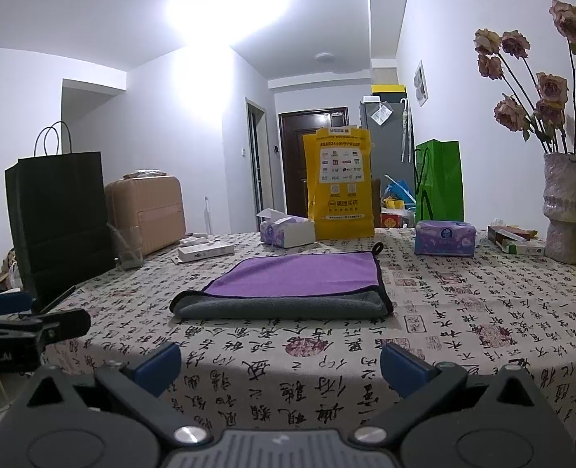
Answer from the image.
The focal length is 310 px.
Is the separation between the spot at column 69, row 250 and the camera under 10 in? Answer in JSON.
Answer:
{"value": false}
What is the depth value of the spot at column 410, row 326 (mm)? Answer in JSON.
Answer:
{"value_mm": 313}
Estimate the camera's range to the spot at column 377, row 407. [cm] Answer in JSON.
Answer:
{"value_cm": 22.6}
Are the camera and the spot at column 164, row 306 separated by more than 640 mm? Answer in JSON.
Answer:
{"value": false}
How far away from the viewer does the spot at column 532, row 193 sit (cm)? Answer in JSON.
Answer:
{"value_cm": 76.8}
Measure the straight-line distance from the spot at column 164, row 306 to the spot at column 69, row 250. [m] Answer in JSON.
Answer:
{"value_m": 0.365}
